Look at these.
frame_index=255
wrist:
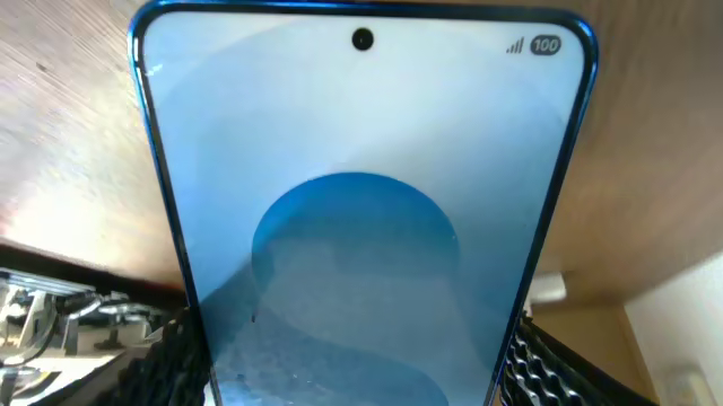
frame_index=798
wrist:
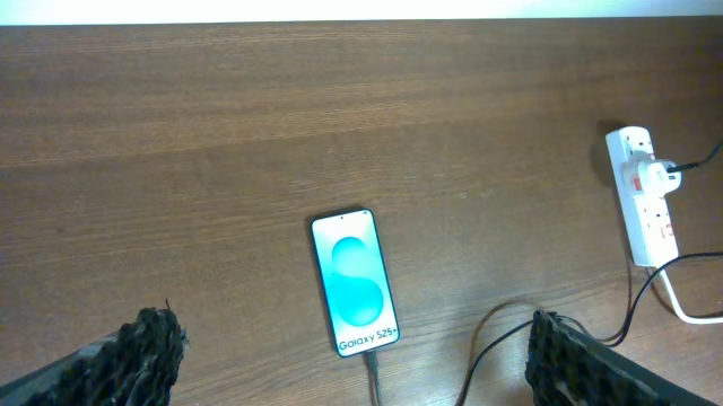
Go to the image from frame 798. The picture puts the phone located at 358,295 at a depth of 418 mm.
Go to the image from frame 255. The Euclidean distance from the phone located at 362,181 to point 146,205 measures 273 mm.
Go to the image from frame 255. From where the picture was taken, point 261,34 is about 60 mm away.
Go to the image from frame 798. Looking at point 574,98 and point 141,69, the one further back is point 574,98.
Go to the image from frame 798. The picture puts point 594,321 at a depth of 511 mm.
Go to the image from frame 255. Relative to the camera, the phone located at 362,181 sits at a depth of 71 mm.
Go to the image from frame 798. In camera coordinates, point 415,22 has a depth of 500 mm.
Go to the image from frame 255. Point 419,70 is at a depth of 62 mm.
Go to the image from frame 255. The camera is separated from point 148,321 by 536 mm.
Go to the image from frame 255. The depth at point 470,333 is 86 mm.
